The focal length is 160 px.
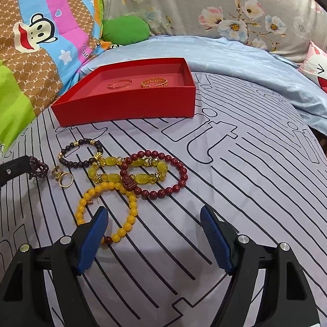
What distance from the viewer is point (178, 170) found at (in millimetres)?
166

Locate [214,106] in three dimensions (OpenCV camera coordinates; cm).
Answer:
(9.0, -10.1, 25.2)

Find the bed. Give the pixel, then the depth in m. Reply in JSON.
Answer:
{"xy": [242, 176], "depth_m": 0.155}

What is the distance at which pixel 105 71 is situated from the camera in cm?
37.1

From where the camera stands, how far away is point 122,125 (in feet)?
0.735

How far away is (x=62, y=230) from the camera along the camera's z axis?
0.407ft

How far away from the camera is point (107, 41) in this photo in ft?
2.369

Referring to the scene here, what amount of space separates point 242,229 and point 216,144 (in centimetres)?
10.6

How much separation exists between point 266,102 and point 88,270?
414 millimetres

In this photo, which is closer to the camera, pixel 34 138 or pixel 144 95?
pixel 144 95

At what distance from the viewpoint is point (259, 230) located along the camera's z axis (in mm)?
115

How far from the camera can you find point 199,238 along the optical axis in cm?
11.8

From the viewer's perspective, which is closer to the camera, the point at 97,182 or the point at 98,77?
the point at 97,182

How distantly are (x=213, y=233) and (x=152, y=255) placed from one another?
0.183 feet

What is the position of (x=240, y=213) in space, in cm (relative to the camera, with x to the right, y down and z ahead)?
(7.3, 4.6, 12.9)

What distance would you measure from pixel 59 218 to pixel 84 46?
66.9cm

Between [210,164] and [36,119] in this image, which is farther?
[36,119]

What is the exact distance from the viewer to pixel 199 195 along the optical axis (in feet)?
0.479
